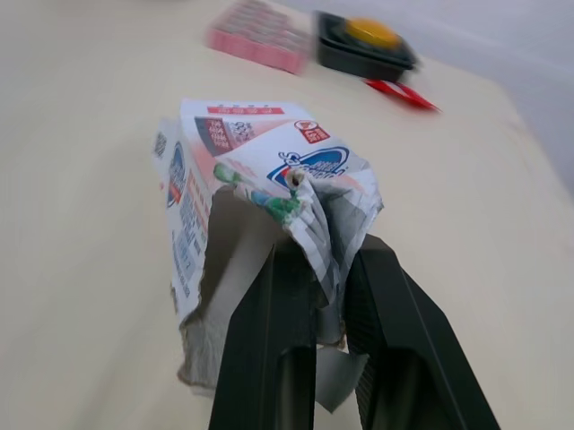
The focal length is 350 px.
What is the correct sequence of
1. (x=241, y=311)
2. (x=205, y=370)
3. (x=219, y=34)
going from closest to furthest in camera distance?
1. (x=241, y=311)
2. (x=205, y=370)
3. (x=219, y=34)

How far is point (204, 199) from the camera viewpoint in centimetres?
10.1

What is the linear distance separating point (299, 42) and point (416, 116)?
0.543 feet

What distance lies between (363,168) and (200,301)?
0.189 feet

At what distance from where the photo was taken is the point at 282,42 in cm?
38.9

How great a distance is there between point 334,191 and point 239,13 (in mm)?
441

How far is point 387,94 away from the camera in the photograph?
1.419ft

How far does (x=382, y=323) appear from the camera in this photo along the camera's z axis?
0.061 m

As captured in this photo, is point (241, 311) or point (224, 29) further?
point (224, 29)

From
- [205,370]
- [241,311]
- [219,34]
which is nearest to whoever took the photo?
[241,311]

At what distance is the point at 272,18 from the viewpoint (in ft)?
1.503

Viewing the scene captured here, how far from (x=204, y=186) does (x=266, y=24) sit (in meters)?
0.402

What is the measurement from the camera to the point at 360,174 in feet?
0.281

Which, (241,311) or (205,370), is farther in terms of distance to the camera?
(205,370)

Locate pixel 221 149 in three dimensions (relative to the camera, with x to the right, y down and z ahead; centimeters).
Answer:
(-2.3, -2.4, 12.2)

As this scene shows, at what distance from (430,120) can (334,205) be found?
14.99 inches

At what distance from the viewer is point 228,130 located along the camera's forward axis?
0.446ft

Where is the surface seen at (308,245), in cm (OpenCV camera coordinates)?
(0.4, 0.6, 7.1)

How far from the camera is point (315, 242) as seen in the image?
0.237ft

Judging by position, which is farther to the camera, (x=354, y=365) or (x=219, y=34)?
(x=219, y=34)

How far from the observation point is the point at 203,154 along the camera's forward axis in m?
0.118

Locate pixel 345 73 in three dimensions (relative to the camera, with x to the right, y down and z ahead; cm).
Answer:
(7.3, -18.0, 43.6)

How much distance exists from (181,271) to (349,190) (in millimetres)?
62
